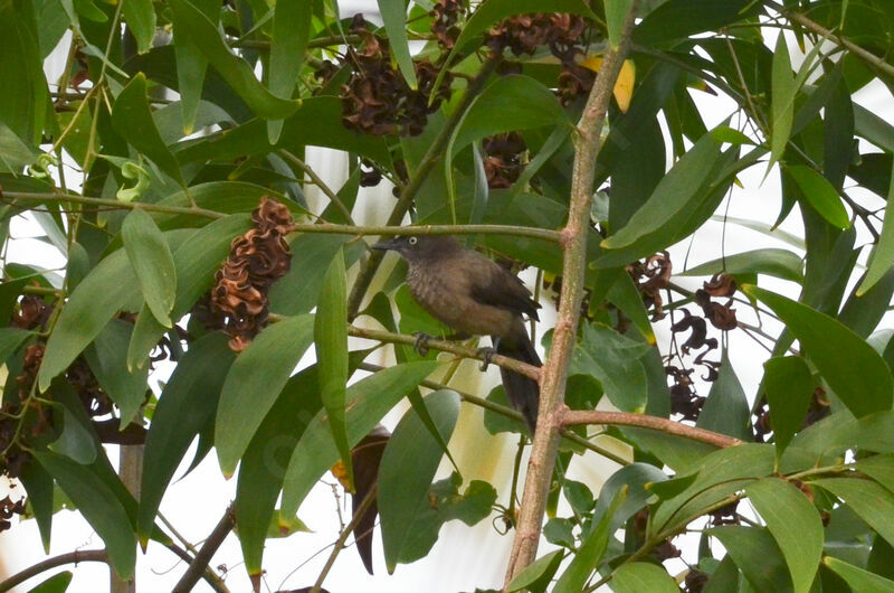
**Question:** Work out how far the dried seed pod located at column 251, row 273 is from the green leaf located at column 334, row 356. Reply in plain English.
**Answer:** The straight-line distance between the dried seed pod located at column 251, row 273 and the green leaf located at column 334, row 356 is 0.09 metres.

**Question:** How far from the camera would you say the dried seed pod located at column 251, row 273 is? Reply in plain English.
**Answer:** Relative to the camera, the dried seed pod located at column 251, row 273 sits at a depth of 1.28 metres.

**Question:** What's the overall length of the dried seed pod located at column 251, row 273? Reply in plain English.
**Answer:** The true length of the dried seed pod located at column 251, row 273, not its pixel size, is 0.11 metres.

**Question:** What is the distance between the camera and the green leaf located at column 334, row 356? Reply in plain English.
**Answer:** In this image, the depth of the green leaf located at column 334, row 356 is roughly 1.24 metres.

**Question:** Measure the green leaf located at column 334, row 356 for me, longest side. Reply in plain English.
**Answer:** The estimated length of the green leaf located at column 334, row 356 is 0.16 metres.

